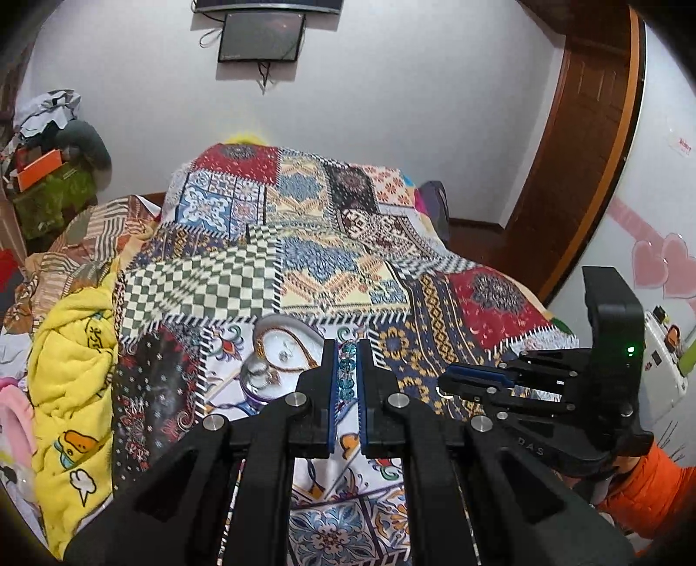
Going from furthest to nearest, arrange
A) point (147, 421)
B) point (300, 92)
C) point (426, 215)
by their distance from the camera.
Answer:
point (300, 92) > point (426, 215) > point (147, 421)

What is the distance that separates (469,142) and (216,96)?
5.284 ft

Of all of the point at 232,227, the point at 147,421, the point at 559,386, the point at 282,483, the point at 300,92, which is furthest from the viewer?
the point at 300,92

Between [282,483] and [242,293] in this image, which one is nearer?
[282,483]

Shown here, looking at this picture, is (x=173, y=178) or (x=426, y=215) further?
(x=426, y=215)

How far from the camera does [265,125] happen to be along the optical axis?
121.1 cm

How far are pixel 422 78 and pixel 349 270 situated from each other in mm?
1486

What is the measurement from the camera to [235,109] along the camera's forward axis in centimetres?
109.9

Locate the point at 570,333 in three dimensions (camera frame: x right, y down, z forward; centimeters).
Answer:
(36.1, 8.6, 31.8)

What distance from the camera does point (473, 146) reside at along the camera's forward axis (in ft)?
5.17

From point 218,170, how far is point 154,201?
0.38 metres

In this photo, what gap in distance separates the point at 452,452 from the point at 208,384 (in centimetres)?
24.8

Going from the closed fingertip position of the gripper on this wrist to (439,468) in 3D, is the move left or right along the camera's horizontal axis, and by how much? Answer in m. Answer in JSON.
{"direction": "right", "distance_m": 0.021}

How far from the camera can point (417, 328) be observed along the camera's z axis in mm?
350

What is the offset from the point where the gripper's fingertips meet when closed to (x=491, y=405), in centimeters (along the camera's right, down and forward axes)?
(9.6, 4.9, 1.7)

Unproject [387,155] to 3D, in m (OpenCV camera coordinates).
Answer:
(0.238, -0.771, 1.516)

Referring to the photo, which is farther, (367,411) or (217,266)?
(217,266)

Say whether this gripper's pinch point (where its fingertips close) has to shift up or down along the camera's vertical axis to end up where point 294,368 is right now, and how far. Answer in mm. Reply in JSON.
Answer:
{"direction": "down", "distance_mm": 51}

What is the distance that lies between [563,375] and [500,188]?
2218mm

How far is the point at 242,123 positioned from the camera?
1.17m

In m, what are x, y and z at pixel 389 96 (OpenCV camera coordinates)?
(0.232, -1.048, 1.250)

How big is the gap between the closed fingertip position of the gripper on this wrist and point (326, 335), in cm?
19.2

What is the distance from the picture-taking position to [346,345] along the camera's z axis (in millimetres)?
312

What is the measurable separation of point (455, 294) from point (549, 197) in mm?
1824

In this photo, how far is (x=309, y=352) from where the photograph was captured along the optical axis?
26.6 centimetres

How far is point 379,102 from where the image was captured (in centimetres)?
126.4

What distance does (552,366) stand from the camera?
164 millimetres
